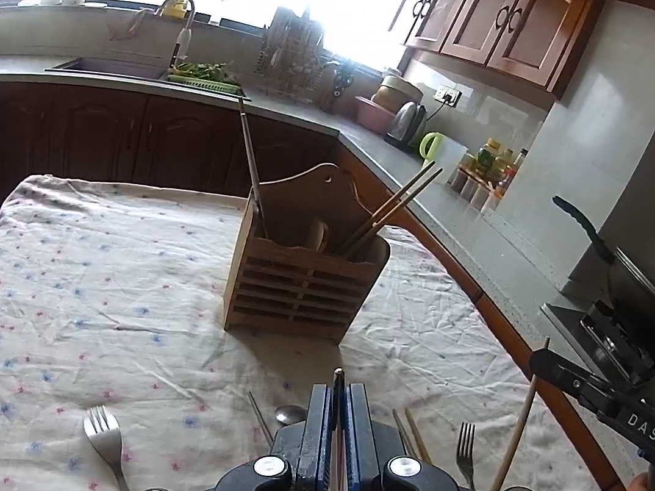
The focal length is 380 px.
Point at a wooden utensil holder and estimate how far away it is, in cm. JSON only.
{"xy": [279, 288], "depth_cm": 38.2}
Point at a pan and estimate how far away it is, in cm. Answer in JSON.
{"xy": [651, 321], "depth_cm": 54.2}
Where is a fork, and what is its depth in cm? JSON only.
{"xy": [102, 431], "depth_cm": 23.7}
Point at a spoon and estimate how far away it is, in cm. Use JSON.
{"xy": [282, 415], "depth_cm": 33.6}
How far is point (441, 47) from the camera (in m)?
1.23
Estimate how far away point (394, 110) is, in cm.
158.4
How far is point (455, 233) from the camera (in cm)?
82.4
